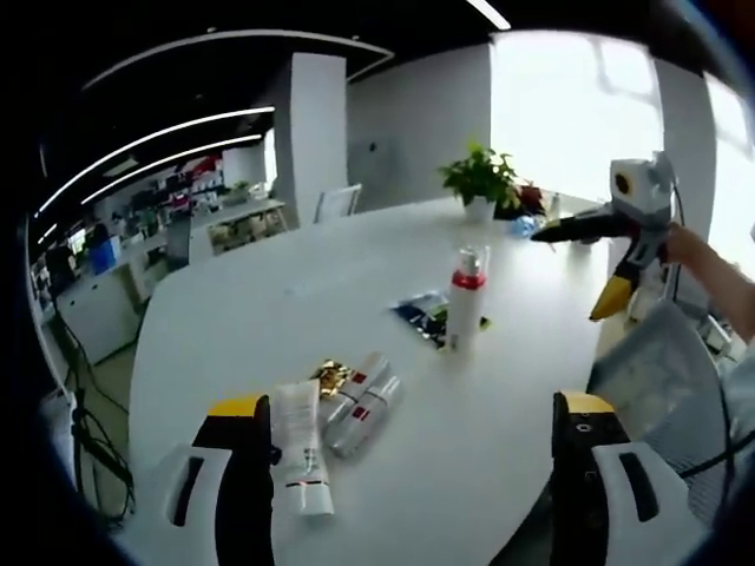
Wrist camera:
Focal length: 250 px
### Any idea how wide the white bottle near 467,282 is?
around 4.1 centimeters

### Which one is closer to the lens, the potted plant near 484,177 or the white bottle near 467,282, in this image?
the white bottle

